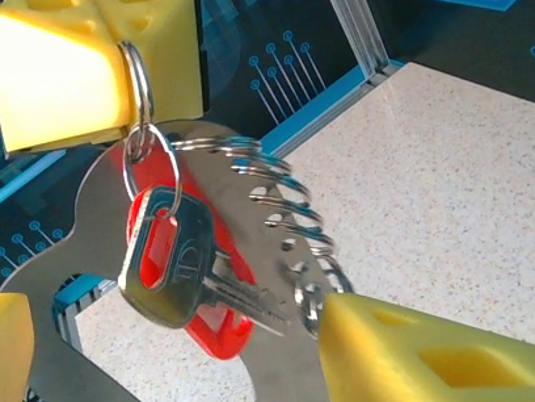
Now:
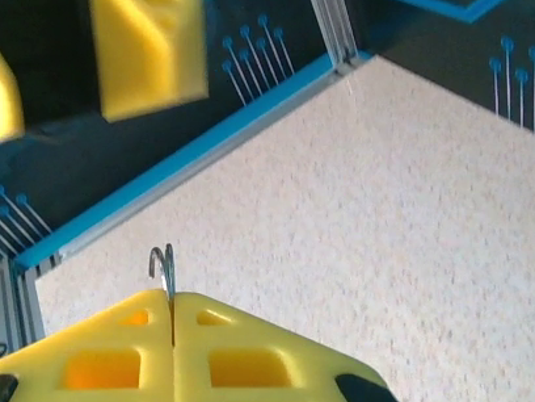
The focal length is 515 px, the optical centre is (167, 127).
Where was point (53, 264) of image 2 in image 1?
[93, 299]
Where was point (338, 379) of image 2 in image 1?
on the gripper
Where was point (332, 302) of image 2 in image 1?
hidden
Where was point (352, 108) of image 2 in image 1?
[388, 115]
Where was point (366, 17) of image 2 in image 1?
[394, 23]
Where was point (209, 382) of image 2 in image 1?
on the gripper
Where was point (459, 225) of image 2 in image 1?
[518, 224]
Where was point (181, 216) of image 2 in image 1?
hidden
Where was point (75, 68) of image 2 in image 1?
moved
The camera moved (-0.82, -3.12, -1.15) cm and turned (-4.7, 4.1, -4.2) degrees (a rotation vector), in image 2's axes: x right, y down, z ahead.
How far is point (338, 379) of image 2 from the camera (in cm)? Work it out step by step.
In image 1: it moves with the camera, so can't triangulate
Estimated depth ≈ 6.2 cm
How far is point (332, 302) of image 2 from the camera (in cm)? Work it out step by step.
In image 1: hidden, so can't triangulate
Estimated depth ≈ 60.3 cm
